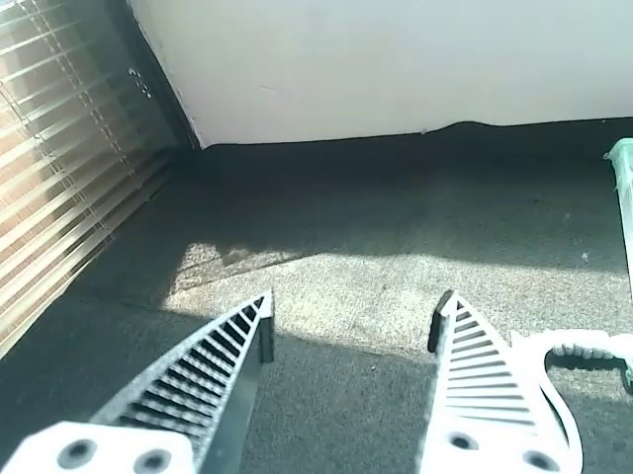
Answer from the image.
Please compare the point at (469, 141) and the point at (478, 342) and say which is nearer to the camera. the point at (478, 342)
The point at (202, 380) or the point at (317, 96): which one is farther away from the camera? the point at (317, 96)
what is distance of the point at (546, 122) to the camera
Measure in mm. about 454 millimetres
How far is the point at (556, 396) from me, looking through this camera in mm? about 253 millimetres
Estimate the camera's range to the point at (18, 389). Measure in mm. about 374 millimetres
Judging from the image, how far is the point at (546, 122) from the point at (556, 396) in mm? about 302 millimetres
